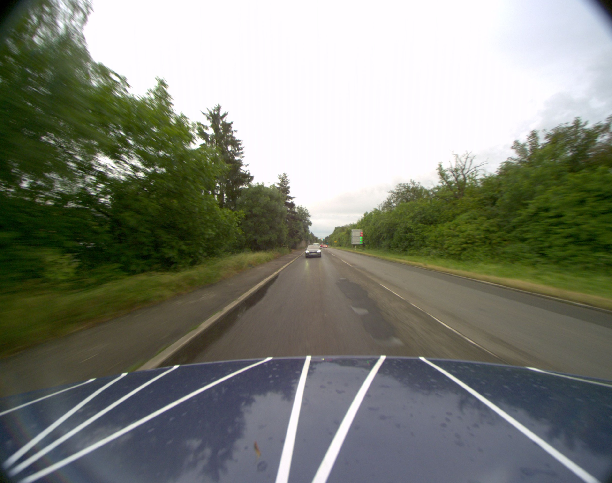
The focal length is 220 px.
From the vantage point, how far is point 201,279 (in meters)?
8.35

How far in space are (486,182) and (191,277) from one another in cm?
2635

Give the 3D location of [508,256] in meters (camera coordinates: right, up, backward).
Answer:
(11.71, -0.90, -12.56)

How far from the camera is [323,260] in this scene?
19.8 metres

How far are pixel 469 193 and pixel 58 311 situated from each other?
2767 centimetres

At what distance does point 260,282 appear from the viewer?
934 cm

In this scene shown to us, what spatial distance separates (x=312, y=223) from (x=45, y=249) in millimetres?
63008

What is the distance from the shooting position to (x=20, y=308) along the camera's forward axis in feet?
10.8

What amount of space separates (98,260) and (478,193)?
27.5 meters

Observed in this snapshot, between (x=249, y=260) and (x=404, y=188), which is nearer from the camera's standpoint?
(x=249, y=260)

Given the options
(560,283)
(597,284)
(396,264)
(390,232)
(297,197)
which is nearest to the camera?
(597,284)

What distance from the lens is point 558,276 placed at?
8663 mm

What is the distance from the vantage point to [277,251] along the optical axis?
2487cm

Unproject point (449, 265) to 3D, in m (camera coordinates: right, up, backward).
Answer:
(9.45, -1.56, -14.27)

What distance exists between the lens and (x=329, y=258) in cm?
2282

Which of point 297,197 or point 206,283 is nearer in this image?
point 206,283

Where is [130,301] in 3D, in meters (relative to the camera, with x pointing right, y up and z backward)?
(-3.77, -1.30, -4.77)

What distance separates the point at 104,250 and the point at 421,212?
2454 cm

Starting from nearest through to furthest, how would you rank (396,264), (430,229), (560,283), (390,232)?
(560,283)
(396,264)
(430,229)
(390,232)

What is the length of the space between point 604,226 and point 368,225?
39.0 metres

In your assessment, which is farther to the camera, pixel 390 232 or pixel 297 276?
pixel 390 232

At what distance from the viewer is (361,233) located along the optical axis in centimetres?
5040

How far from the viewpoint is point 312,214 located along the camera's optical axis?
6612 cm
